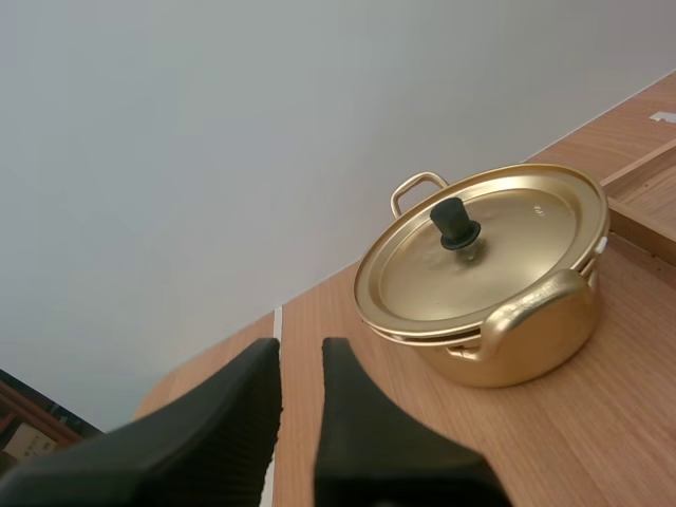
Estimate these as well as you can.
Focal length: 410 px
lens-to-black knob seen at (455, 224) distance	0.258 m.
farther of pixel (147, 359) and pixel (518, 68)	Pixel (147, 359).
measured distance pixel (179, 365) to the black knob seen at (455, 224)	0.440 m.
